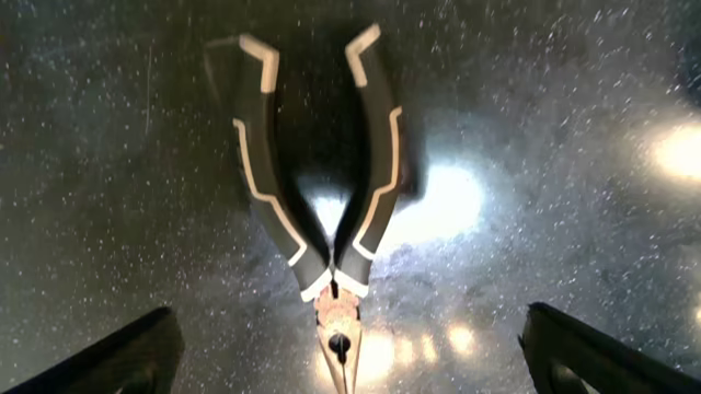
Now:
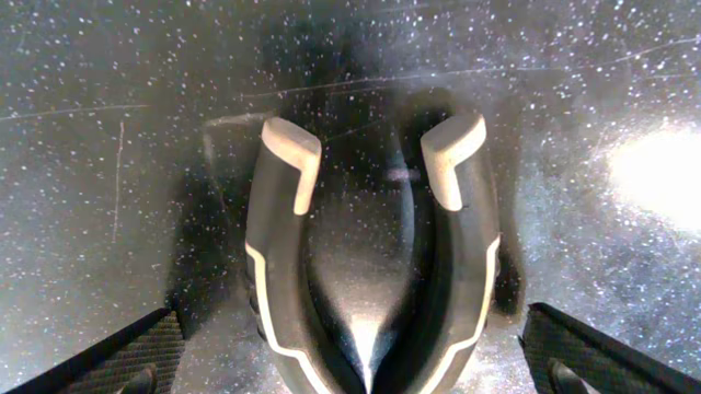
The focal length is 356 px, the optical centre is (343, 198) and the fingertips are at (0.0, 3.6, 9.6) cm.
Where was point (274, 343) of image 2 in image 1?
[254, 190]
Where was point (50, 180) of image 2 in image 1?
[105, 89]
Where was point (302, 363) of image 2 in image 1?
[275, 207]
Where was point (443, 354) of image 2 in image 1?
[370, 196]
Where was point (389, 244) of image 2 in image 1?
[334, 131]
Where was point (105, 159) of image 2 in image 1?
[140, 73]
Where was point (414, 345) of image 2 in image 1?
[356, 202]
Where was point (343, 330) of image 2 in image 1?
[311, 210]
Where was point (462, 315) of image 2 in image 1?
[380, 164]
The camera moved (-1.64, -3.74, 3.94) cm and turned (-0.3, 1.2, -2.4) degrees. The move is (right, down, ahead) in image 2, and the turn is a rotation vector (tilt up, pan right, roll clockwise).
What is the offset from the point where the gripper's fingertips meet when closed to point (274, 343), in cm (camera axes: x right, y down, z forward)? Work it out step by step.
Same point in image 1: (254, 190)
Lens distortion: small
With the camera's turn undone = (254, 190) rotated by (0.3, -1.2, 2.4) degrees = (246, 184)
Disparity in y = 184 - 343 = -159 px
Pixels from centre = 184 - 198 = -14 px
Depth = (focal length · move down - pixels from centre · move ahead) / disparity = (356 · (-3.74) - (-14) · 3.94) / (-159) = (-1331.44 - (-55.16)) / (-159) = -1276.28 / (-159) = 8.0 cm
Right of the camera = (x - centre x) · depth / focal length = (274 - 343) · 8.0 / 356 = -1.6 cm
Down from the camera = (y - centre y) · depth / focal length = (343 - 198) · 8.0 / 356 = 3.3 cm
From the fingertips = (right, down, depth) - fingertips = (-1.6, 3.3, 8.0) - (0.0, 3.6, 9.6) = (-1.6, -0.3, -1.6) cm
Would closing now pinch that exact spot? maybe
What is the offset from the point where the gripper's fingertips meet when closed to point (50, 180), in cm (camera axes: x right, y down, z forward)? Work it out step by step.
Same point in image 1: (105, 89)
Lens distortion: small
With the camera's turn undone = (105, 89) rotated by (0.3, -1.2, 2.4) degrees = (99, 75)
Disparity in y = 75 - 180 = -105 px
Pixels from centre = 75 - 198 = -123 px
Depth = (focal length · move down - pixels from centre · move ahead) / disparity = (356 · (-3.74) - (-123) · 3.94) / (-105) = (-1331.44 - (-484.62)) / (-105) = -846.82 / (-105) = 8.1 cm
Right of the camera = (x - centre x) · depth / focal length = (50 - 343) · 8.1 / 356 = -6.7 cm
Down from the camera = (y - centre y) · depth / focal length = (180 - 198) · 8.1 / 356 = -0.4 cm
From the fingertips = (right, down, depth) - fingertips = (-6.7, -0.4, 8.1) - (0.0, 3.6, 9.6) = (-6.7, -4.0, -1.5) cm
Would closing now pinch that exact spot? no
